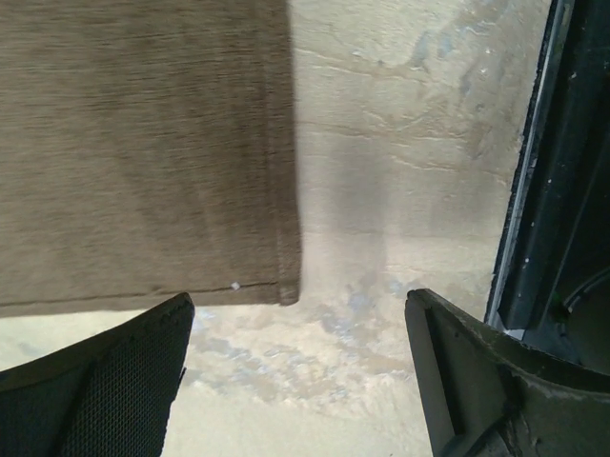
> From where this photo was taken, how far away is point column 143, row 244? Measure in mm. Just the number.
176
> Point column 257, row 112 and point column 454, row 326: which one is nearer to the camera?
point column 454, row 326
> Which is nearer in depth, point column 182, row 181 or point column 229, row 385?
point column 182, row 181
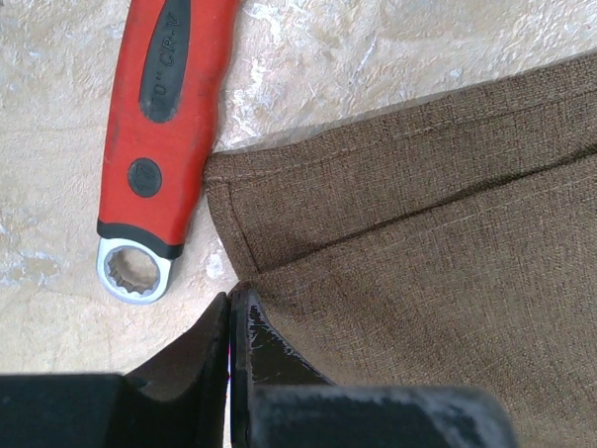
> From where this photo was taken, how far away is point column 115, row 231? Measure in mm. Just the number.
151
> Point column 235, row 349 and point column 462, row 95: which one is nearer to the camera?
point column 235, row 349
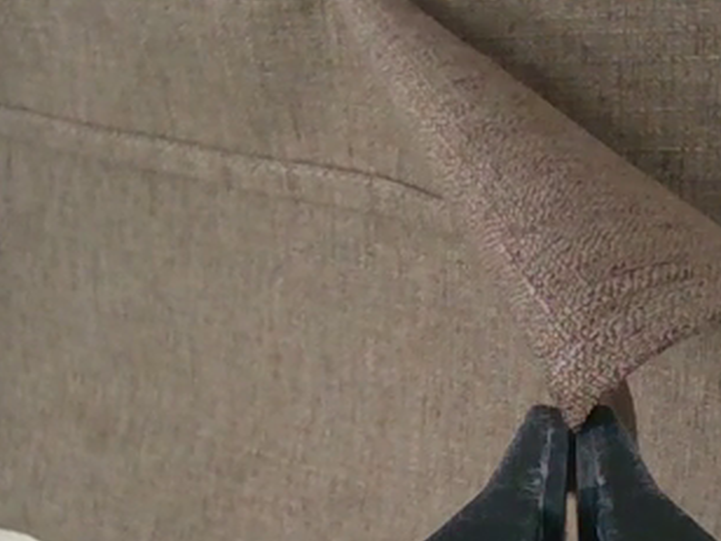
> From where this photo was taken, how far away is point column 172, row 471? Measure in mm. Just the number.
313
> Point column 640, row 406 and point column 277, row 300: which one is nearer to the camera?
point column 640, row 406
